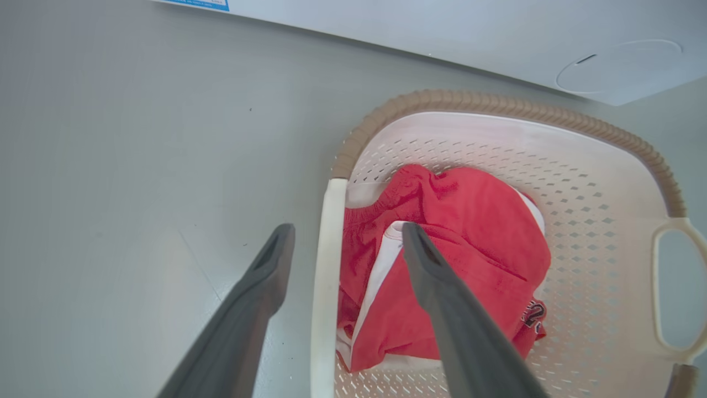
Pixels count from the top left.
<question>What's the depth of the clothes located at <469, 249> in this frame, in centimeters?</question>
<answer>21.7</answer>
<question>Estimate depth: pixel <132, 366>. I need it in centimeters.</question>
<answer>23.0</answer>
<question>Tell me the distance from the camera to pixel <193, 309>. I need it in centimeters.</question>
<answer>24.3</answer>
<question>Depth of pixel <208, 203> from the viewer, in centimeters?</question>
<answer>25.2</answer>
<question>Along the viewing direction, how far away is pixel <156, 30>, in centimeters?</question>
<answer>25.4</answer>
<question>How far are the clothes located at <469, 249> and pixel <208, 203> from each other, in centimeters?</question>
<answer>23.3</answer>
<question>depth from camera for pixel <532, 239>
I need it in centimeters.</question>
<answer>24.0</answer>
<question>For this image, determine the depth of pixel <305, 77>. I need it in centimeters.</question>
<answer>25.4</answer>
